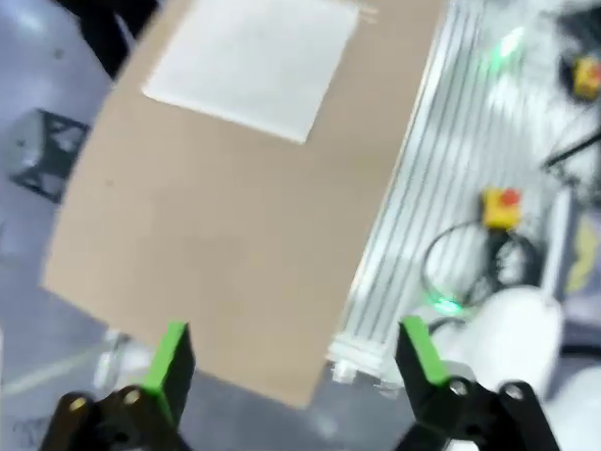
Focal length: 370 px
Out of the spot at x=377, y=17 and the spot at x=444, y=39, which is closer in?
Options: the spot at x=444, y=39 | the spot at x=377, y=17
the spot at x=377, y=17
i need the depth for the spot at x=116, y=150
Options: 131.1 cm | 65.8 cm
65.8 cm
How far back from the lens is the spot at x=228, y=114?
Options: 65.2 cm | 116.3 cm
65.2 cm
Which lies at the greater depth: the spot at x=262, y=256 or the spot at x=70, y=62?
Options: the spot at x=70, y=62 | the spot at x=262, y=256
the spot at x=70, y=62
